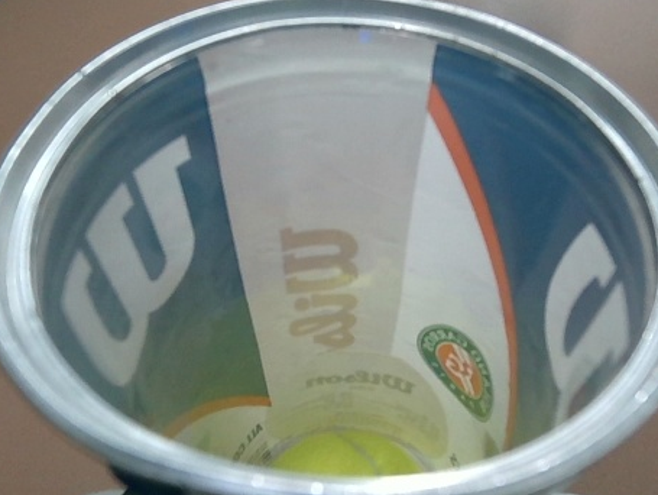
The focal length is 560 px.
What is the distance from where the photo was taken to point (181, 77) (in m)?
0.135

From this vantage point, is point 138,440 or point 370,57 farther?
point 370,57

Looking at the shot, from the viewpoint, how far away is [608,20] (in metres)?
0.494

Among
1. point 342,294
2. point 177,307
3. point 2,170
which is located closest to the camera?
point 2,170

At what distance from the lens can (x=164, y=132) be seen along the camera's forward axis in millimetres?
137

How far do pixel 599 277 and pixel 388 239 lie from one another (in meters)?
0.067

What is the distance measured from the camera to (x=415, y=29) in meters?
0.137

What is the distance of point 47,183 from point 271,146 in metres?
0.058

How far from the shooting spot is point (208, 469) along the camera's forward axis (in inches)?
2.79

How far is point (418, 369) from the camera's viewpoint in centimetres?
19.7

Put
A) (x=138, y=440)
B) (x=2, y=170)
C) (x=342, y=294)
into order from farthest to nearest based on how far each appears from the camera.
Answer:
(x=342, y=294) → (x=2, y=170) → (x=138, y=440)

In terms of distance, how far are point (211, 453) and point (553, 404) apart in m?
0.109

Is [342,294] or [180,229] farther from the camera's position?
[342,294]

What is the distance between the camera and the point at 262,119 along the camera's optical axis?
0.148 meters

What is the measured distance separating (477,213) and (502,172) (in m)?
0.015

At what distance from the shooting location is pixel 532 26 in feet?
1.588

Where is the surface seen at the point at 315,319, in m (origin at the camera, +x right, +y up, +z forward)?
(-0.004, -0.024, 0.192)

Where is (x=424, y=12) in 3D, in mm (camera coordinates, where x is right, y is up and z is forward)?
(23, 57, 136)

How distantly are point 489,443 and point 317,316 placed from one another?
70 millimetres

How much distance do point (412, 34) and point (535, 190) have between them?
0.049 m

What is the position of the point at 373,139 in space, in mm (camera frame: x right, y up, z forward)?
(12, 29, 153)

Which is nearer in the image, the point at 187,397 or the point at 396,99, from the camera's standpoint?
the point at 396,99

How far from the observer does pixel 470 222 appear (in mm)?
154
